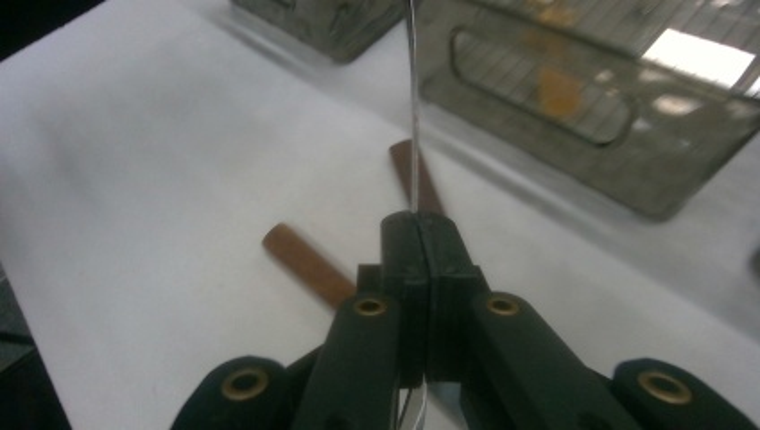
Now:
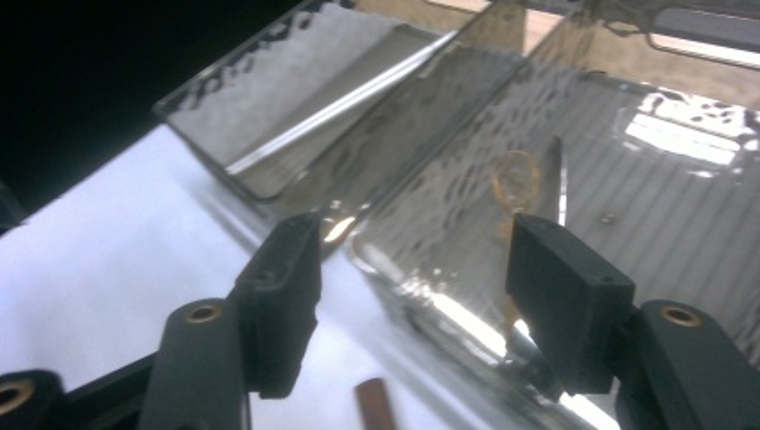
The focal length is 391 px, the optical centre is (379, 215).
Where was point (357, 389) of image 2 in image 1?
[392, 150]
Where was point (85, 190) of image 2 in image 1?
[90, 20]
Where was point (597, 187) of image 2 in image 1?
out of view
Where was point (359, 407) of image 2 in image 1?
[393, 169]
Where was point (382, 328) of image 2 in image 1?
[414, 109]
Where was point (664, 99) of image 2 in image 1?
out of view
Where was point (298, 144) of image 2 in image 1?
out of view
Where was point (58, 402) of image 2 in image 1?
on the gripper
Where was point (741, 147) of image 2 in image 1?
out of view
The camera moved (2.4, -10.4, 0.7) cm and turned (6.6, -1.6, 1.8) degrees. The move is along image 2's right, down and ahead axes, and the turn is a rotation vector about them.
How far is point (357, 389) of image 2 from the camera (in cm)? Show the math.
Same point in image 1: (392, 150)
Lens distortion: small
Without the rotation = (392, 150) rotated by (-6.6, 1.6, -1.8) degrees = (401, 195)
Disparity in y = 195 - 389 = -194 px
Pixels from centre = 195 - 215 = -20 px
Depth = (focal length * move down - pixels from centre * move ahead) / disparity = (391 * (-10.4) - (-20) * 0.7) / (-194) = (-4066.4 - (-14)) / (-194) = -4052.4 / (-194) = 20.9 cm
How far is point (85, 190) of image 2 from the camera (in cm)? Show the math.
Same point in image 1: (90, 20)
Lens distortion: small
Without the rotation = (90, 20) rotated by (-6.6, 1.6, -1.8) degrees = (115, 85)
Disparity in y = 85 - 190 = -105 px
Pixels from centre = 85 - 215 = -130 px
Depth = (focal length * move down - pixels from centre * move ahead) / disparity = (391 * (-10.4) - (-130) * 0.7) / (-105) = (-4066.4 - (-91)) / (-105) = -3975.4 / (-105) = 37.9 cm
